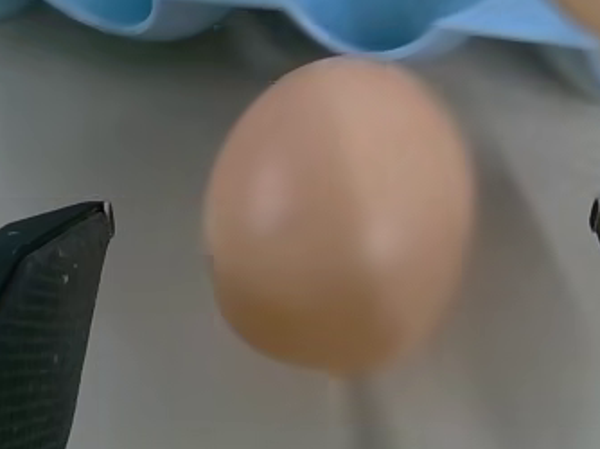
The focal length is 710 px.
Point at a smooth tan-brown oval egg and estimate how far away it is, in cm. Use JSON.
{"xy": [342, 187], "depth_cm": 8.5}
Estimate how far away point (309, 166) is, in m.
0.087
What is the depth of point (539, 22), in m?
0.108
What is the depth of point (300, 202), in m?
0.086
